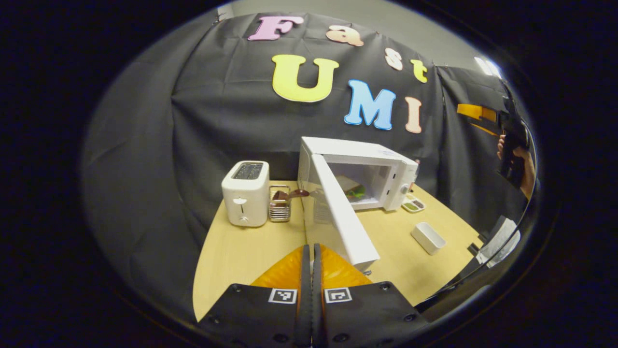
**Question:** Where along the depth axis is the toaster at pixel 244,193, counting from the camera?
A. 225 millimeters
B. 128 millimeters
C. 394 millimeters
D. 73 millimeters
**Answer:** C

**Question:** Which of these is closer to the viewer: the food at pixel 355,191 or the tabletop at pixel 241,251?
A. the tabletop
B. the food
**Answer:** A

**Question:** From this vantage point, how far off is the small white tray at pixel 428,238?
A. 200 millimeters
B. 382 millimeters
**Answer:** B

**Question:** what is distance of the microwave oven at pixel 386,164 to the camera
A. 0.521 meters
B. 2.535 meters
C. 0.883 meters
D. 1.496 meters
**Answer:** A

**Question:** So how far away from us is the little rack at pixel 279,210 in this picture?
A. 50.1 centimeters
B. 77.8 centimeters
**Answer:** A

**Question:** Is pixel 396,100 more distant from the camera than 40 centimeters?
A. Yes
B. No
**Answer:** A

